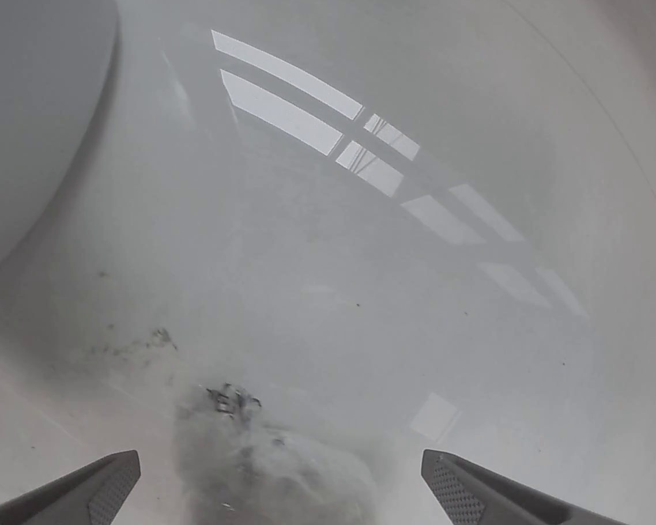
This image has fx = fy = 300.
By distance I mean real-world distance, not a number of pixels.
The distance separating the spot at (331, 147) and the spot at (365, 384) is roughly 0.10 m.
The spot at (5, 412) is at a depth of 0.08 m.
From the viewpoint of this photo, the spot at (340, 377) is 0.13 m away.
In camera coordinates, the spot at (331, 147) has a depth of 0.13 m.
The camera sees the spot at (179, 286) at a depth of 0.11 m.
Looking through the camera, the spot at (325, 262) is about 0.13 m away.
